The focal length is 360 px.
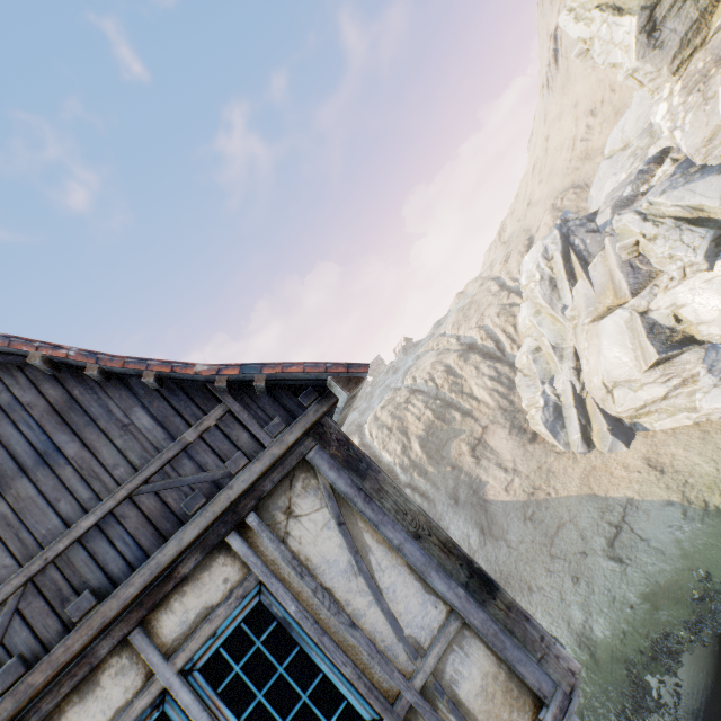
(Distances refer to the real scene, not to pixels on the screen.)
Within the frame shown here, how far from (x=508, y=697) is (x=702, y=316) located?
21971 millimetres

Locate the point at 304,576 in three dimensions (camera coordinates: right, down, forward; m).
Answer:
(-0.45, 1.74, 2.91)

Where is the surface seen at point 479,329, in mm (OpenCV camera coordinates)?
(13723, -3577, 41625)

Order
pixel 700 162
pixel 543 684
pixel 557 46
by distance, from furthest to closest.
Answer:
pixel 557 46
pixel 700 162
pixel 543 684

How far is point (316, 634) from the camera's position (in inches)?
109

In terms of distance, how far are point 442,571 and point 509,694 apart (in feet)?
3.26

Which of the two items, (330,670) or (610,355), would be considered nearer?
(330,670)

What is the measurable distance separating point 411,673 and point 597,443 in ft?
76.4

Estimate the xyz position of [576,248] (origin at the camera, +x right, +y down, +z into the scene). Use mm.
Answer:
(15148, -7871, 25312)

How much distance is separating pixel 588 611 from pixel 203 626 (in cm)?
1889

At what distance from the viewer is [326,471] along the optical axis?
3252 mm

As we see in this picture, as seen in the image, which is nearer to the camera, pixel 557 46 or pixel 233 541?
pixel 233 541

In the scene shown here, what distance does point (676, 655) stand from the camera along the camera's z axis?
11945 millimetres

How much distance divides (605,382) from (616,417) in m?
2.12

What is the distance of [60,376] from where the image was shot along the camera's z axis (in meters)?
3.09

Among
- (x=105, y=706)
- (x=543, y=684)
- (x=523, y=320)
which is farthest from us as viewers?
(x=523, y=320)

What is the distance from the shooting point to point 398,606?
2.97 metres

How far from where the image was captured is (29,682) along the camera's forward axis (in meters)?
2.30

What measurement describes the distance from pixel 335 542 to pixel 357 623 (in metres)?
0.61

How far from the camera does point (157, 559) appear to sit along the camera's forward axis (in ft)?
8.72

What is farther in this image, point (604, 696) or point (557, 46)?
point (557, 46)

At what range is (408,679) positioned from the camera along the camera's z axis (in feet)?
9.14

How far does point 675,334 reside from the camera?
18.6 meters
